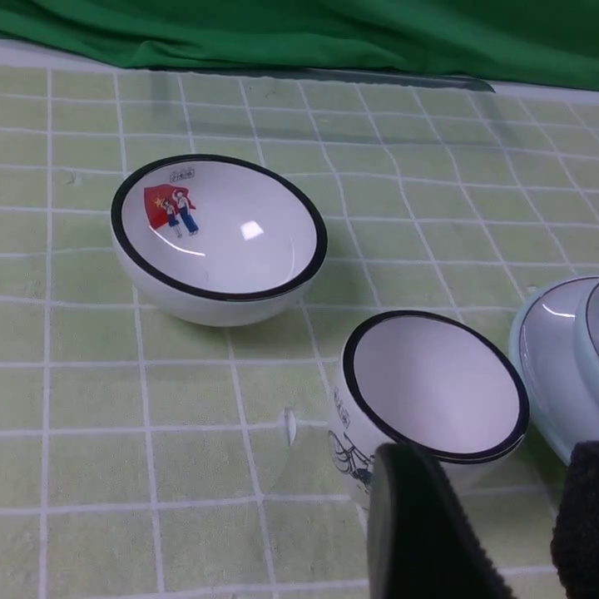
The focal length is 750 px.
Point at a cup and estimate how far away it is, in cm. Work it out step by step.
Position in the image: (429, 392)
Opposite edges: (329, 420), (521, 380)
Size in the image = √((521 − 329)² + (420 − 380)²) = 196 px
Actual size ≈ 8.0 cm
Depth = focal length × actual size ÷ size in the image = 750 × 8.0 ÷ 196 = 30.6 cm
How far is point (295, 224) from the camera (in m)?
0.402
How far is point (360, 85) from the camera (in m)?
0.589
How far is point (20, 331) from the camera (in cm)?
38.0
